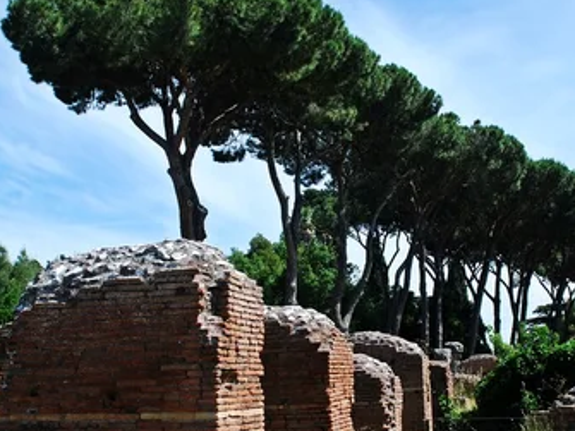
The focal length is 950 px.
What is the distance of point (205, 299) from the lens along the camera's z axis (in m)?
6.96

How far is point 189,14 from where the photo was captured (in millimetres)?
19976

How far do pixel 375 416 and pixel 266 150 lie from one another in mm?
12516

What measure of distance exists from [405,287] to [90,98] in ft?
52.7

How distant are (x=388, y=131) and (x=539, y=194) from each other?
12.2m

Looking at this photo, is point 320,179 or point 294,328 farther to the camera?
point 320,179

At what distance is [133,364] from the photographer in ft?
22.7

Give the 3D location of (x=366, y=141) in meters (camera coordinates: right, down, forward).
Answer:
(2.25, -2.10, 27.05)

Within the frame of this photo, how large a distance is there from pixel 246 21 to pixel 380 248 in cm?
1799

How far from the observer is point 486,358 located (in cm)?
3125

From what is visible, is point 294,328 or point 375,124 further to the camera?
point 375,124

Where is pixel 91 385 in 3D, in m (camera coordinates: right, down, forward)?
(-1.42, 1.23, 6.99)

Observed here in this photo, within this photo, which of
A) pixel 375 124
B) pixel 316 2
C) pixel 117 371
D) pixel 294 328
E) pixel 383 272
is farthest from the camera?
pixel 383 272

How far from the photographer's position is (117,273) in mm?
7116

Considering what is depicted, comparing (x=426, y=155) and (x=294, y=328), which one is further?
(x=426, y=155)

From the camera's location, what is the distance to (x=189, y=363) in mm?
6792

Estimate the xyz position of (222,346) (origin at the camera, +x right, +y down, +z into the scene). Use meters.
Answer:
(-0.47, 0.94, 6.87)

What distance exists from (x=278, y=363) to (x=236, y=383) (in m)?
3.18

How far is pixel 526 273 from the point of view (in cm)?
4152

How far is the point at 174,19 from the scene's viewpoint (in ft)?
65.5

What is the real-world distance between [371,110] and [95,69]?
8.78 metres

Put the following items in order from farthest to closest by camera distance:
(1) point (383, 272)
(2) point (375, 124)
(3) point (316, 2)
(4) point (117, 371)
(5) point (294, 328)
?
(1) point (383, 272), (2) point (375, 124), (3) point (316, 2), (5) point (294, 328), (4) point (117, 371)

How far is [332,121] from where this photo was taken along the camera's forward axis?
2348 centimetres
